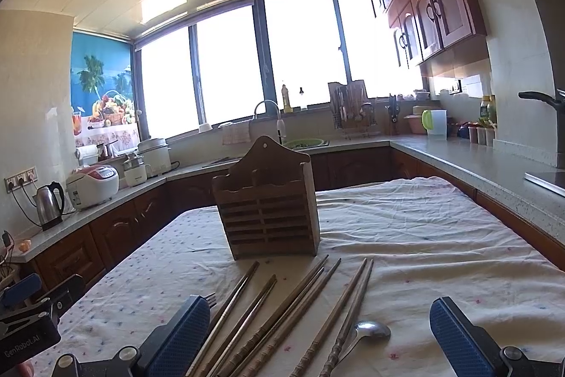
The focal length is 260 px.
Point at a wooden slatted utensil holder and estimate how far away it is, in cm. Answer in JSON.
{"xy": [265, 198], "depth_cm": 37.4}
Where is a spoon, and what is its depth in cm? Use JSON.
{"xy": [373, 329], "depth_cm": 23.0}
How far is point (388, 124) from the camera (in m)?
1.707
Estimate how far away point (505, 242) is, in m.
0.328
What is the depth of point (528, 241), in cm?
32.8
